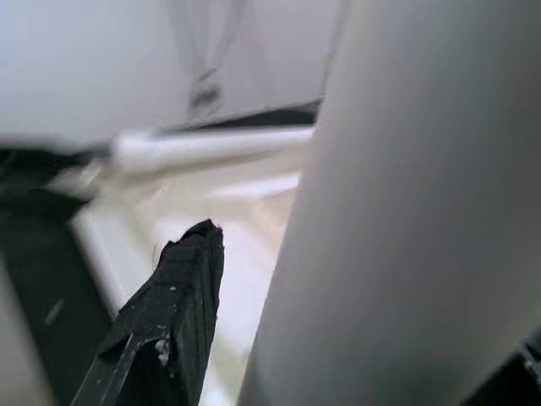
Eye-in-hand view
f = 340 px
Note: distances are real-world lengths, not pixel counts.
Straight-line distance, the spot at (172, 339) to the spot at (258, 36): eighty-six centimetres.
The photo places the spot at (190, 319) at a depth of seven centimetres.
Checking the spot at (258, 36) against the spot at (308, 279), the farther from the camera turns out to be the spot at (258, 36).
